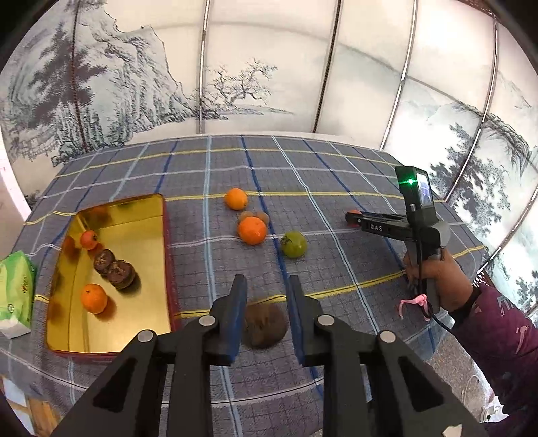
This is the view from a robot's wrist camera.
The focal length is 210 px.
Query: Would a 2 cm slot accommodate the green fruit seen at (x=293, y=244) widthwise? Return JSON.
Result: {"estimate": false}
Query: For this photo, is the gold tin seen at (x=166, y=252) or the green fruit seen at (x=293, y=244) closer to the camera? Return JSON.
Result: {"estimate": "gold tin"}
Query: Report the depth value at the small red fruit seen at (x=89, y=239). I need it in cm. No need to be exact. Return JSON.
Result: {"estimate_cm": 24}
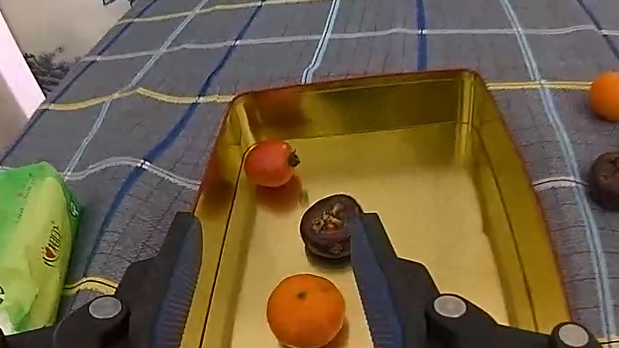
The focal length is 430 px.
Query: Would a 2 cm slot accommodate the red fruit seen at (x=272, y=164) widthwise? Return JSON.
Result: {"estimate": false}
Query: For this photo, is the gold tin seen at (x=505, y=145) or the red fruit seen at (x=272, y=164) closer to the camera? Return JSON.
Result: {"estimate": "gold tin"}
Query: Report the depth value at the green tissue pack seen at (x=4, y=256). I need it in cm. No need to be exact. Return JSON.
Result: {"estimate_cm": 22}
